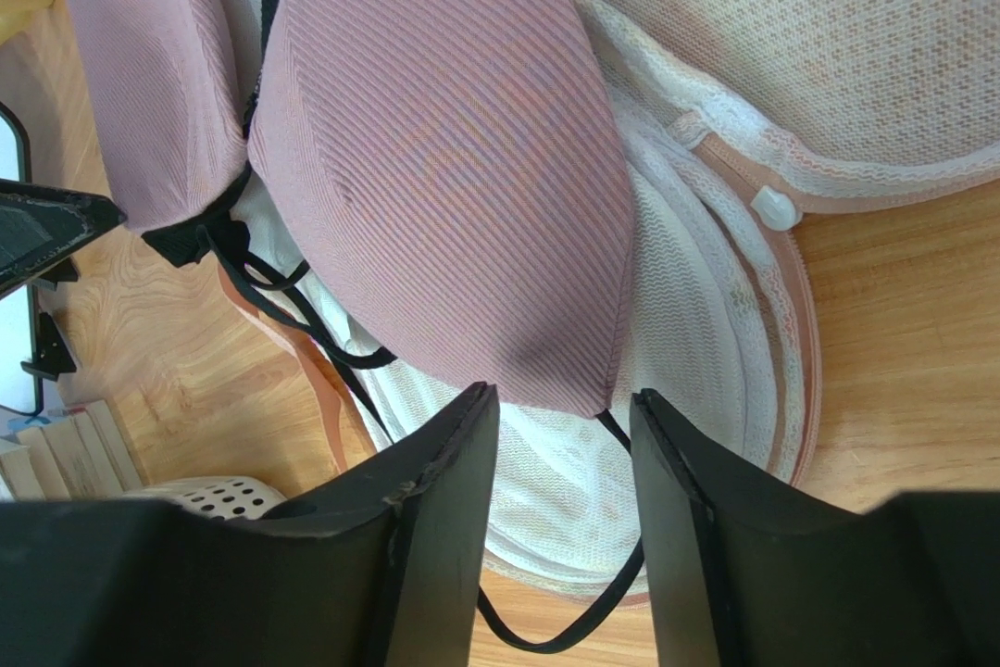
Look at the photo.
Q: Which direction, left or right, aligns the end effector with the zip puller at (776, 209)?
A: right
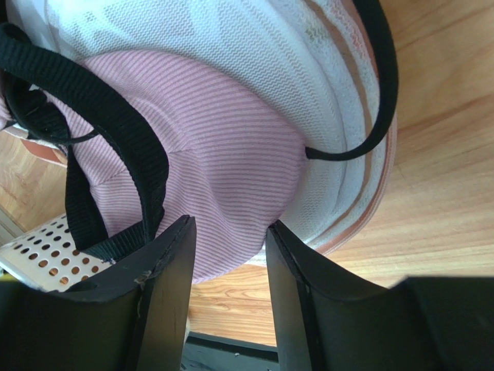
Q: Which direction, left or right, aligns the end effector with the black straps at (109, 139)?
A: left
